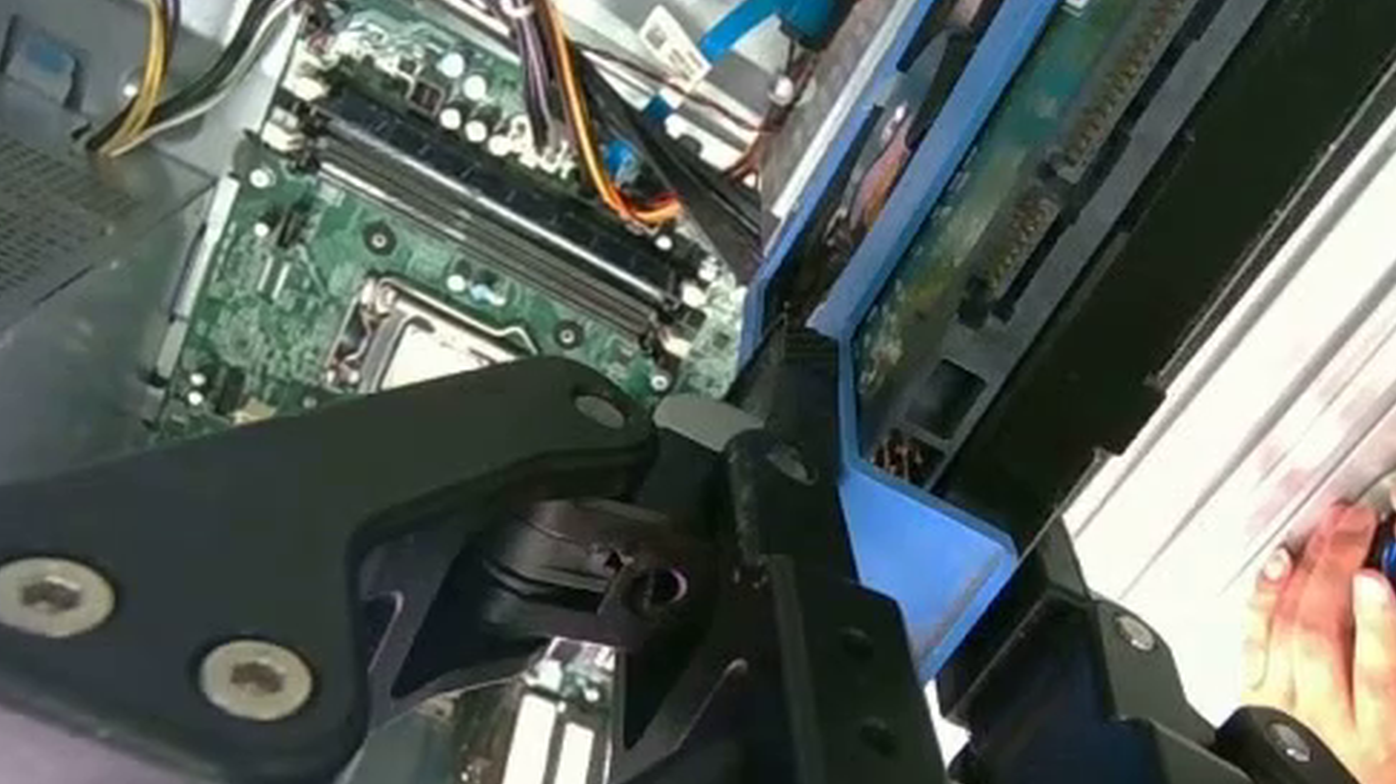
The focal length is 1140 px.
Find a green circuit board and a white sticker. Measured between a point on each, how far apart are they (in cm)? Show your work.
Green circuit board: pixel (1124, 7), depth ~ 11.7 cm
White sticker: pixel (670, 47), depth ~ 35.5 cm
Gap across the image ~ 12.0 cm
Depth gap = 35.5 - 11.7 = 23.8 cm
Straight-line distance = sqrt(gap across the image**2 + depth gap**2) = sqrt(12.0**2 + 23.8**2) = 26.7 cm
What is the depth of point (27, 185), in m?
0.350
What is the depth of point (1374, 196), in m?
0.451
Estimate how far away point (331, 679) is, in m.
0.071
